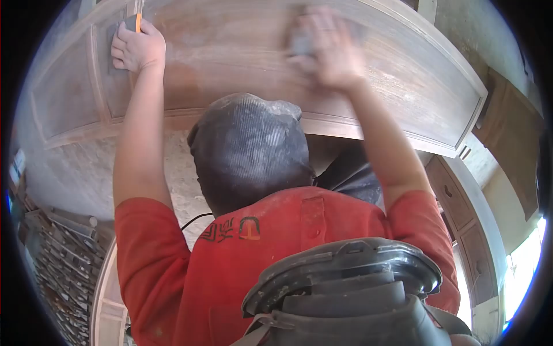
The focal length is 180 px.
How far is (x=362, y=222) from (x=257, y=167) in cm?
13.6

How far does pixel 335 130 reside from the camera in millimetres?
376

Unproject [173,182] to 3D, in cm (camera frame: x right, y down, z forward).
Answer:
(-46.9, 3.3, 68.0)

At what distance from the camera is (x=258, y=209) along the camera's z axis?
204mm

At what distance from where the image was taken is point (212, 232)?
0.613 feet

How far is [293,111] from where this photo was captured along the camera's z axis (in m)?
0.250

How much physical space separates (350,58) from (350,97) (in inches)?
2.98

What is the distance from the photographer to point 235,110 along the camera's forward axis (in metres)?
0.185

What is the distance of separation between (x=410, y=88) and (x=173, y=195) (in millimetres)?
991

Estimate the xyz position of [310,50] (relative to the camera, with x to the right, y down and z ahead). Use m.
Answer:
(0.050, -0.207, 0.241)

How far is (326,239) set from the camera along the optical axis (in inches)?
6.85

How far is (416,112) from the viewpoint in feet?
1.156

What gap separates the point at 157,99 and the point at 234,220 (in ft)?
0.730

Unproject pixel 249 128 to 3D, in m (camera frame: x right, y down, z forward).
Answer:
(-0.033, -0.049, 0.186)

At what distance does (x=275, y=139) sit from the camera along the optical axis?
0.670 ft

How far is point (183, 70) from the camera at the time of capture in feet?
0.829
